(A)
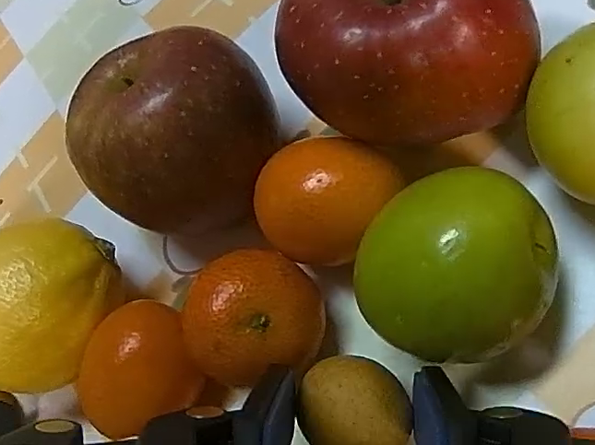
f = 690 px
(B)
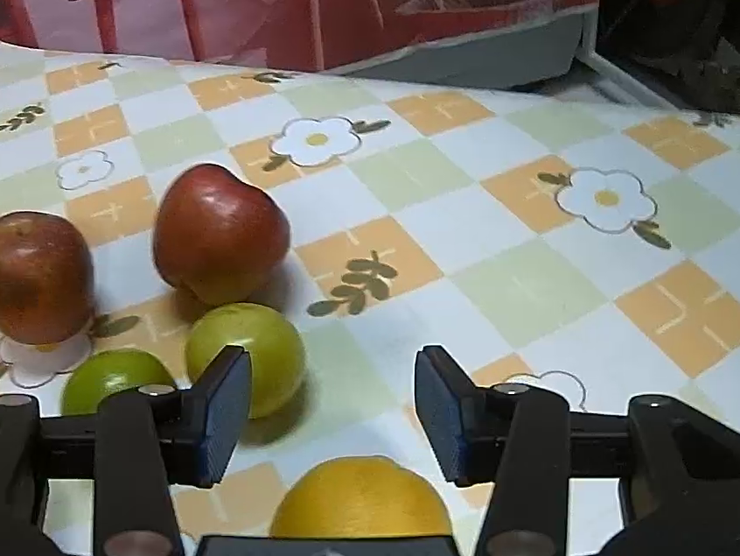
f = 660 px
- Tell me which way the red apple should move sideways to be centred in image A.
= left
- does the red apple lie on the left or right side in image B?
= left
